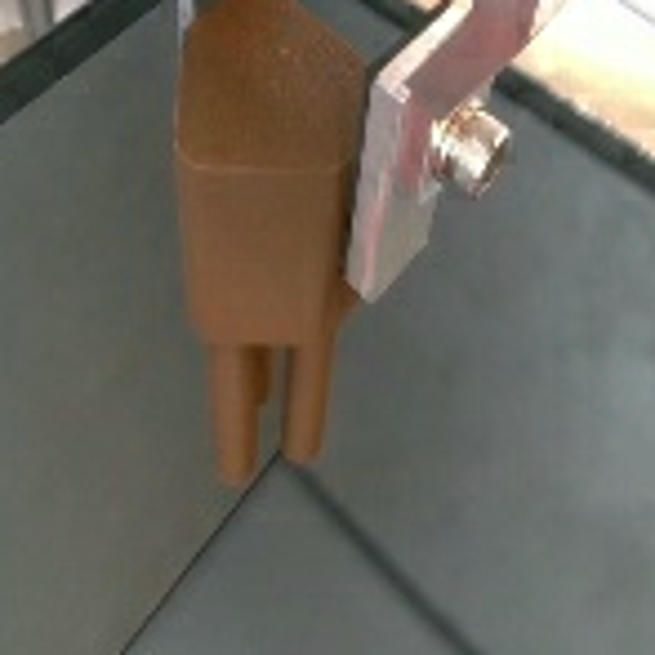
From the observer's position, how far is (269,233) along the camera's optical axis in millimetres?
130

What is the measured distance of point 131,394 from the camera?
372 mm

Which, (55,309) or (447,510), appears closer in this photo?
(55,309)

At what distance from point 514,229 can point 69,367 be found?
0.243m

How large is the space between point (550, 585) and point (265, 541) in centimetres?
15.8

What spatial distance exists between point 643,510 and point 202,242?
0.303 metres

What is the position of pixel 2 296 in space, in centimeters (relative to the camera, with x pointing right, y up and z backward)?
(-16.0, 1.1, -32.8)

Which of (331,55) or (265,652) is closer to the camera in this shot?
(331,55)

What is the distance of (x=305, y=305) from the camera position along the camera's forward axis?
140 millimetres

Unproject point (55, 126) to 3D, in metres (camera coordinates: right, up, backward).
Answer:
(-0.139, 0.077, -0.343)

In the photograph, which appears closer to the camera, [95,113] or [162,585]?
[95,113]

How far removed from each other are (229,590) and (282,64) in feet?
1.016

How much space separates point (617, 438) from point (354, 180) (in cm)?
28.2

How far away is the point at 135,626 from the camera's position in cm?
37.7

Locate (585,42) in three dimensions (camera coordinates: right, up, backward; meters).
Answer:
(0.142, 0.119, -0.399)

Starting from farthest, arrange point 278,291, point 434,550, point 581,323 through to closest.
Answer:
point 434,550 > point 581,323 > point 278,291

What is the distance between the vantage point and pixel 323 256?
13.3cm

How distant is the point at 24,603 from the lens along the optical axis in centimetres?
33.8

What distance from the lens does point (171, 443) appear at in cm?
38.8

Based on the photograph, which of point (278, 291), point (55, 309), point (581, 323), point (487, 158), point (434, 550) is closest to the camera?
point (487, 158)

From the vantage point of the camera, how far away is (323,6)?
0.443 m

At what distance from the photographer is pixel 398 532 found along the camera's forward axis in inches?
16.01

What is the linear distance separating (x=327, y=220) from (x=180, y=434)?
28.2cm
